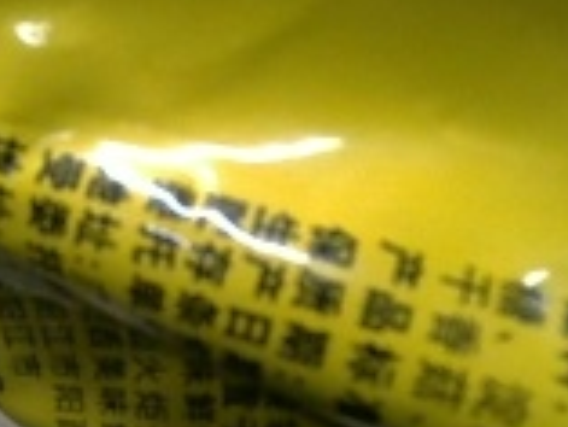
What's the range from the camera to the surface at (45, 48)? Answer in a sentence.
Along the camera's viewing axis, the surface at (45, 48) is 5.4 centimeters out.

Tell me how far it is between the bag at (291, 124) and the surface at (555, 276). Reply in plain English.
Straight-line distance, the bag at (291, 124) to the surface at (555, 276): 1.9 centimeters.

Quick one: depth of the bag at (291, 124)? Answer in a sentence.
By my estimate, the bag at (291, 124) is 5.5 centimeters from the camera.

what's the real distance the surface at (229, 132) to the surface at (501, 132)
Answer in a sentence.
Between the surface at (229, 132) and the surface at (501, 132), the distance is 1.8 centimeters.

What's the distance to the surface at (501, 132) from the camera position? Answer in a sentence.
The depth of the surface at (501, 132) is 5.5 centimeters.

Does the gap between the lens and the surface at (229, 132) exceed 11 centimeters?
No

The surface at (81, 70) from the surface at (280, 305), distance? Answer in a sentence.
The distance of the surface at (81, 70) from the surface at (280, 305) is about 2.1 centimeters.

